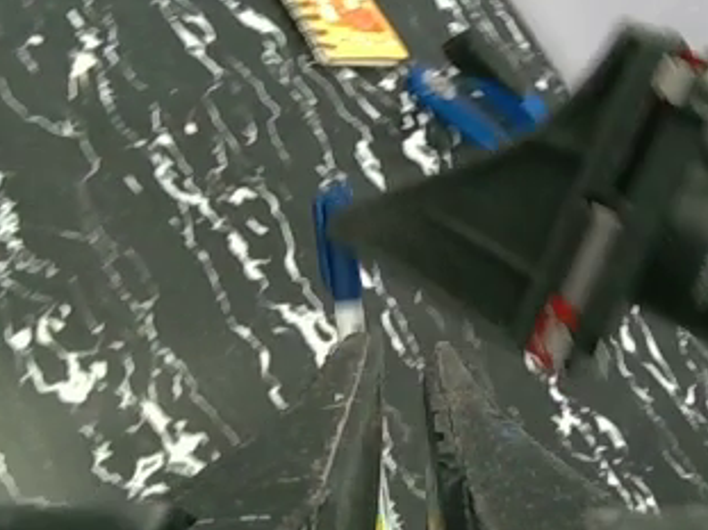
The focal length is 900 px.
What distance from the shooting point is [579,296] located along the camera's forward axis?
0.246 metres

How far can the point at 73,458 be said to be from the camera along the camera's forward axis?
0.364 meters

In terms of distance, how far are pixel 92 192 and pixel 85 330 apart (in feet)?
0.254

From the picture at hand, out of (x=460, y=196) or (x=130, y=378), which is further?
(x=130, y=378)

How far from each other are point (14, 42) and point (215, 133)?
11.2 cm

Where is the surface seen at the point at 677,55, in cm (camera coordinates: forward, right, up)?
(23.0, 8.5, 5.5)

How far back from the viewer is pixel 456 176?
0.278m

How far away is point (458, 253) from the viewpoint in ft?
0.908

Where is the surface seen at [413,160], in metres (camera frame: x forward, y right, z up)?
(0.597, 0.040, 0.070)

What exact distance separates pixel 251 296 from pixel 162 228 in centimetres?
5.6

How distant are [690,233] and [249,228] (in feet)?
0.939

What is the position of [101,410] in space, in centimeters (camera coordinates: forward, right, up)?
(38.1, -10.5, -6.1)

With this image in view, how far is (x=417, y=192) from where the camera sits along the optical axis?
28.6 centimetres

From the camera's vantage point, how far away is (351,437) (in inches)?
4.08

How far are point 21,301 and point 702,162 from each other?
0.926ft

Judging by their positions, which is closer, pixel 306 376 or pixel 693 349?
pixel 306 376

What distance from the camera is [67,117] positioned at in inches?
17.93

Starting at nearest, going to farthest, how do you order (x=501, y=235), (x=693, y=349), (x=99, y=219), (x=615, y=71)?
(x=615, y=71)
(x=501, y=235)
(x=99, y=219)
(x=693, y=349)

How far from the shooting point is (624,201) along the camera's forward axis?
0.238 metres

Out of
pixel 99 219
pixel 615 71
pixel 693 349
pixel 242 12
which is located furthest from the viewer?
pixel 693 349

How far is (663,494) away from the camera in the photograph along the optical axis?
555 mm

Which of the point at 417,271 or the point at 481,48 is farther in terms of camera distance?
the point at 481,48

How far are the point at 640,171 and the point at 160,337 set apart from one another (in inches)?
9.90
